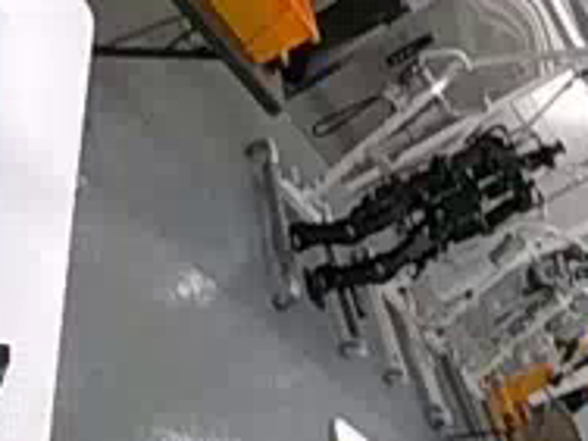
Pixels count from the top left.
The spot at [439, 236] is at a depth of 331 centimetres.
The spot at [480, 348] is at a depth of 545 centimetres.
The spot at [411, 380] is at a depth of 435 centimetres.
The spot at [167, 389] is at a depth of 206 centimetres.
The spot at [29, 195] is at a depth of 54 centimetres.
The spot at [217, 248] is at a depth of 281 centimetres.
